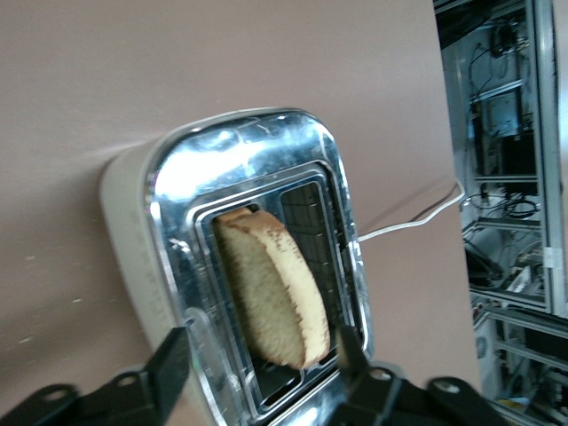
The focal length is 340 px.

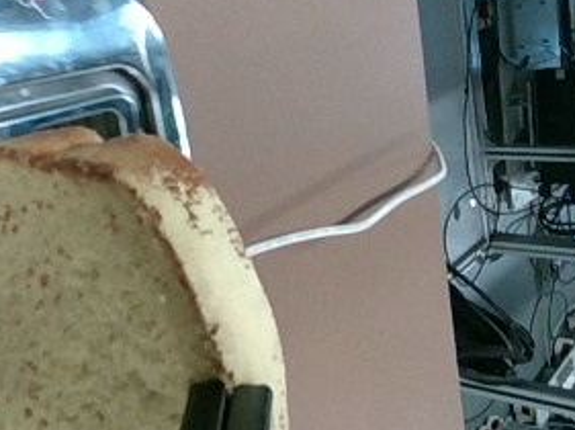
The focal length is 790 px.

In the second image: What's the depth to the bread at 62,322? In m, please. 0.183 m
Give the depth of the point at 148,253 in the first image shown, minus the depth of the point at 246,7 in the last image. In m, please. -0.378 m
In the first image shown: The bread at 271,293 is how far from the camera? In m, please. 0.197 m
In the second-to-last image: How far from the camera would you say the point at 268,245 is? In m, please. 0.186 m
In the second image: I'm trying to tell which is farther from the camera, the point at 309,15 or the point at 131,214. the point at 309,15
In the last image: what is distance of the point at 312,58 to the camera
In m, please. 0.635 m
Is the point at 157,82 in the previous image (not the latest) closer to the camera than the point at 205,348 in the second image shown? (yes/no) no
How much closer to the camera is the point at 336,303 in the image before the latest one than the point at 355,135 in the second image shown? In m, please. 0.408 m
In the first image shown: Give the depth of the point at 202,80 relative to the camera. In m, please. 0.376 m
